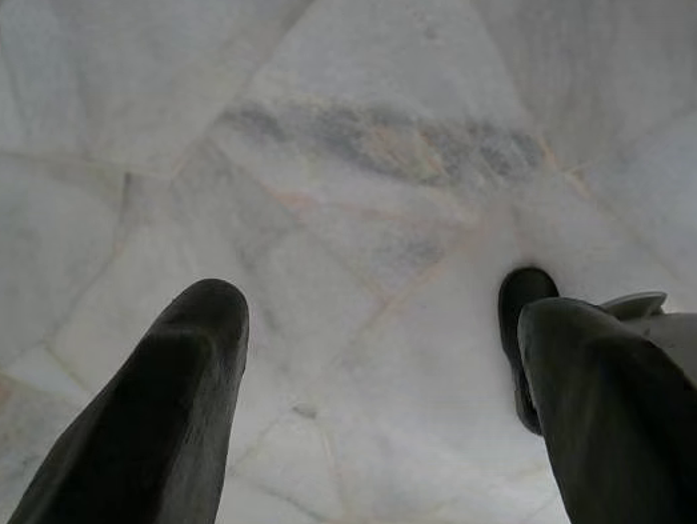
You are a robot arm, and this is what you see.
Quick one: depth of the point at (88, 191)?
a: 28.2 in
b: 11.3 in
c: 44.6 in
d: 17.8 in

a

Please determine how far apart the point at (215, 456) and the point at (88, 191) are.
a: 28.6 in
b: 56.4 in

a

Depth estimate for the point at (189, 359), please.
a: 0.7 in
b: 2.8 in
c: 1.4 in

b

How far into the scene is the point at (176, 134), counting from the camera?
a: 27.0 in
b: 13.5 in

a

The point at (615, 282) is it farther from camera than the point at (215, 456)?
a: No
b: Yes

b

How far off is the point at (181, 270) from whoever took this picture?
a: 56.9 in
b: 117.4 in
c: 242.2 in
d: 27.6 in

d

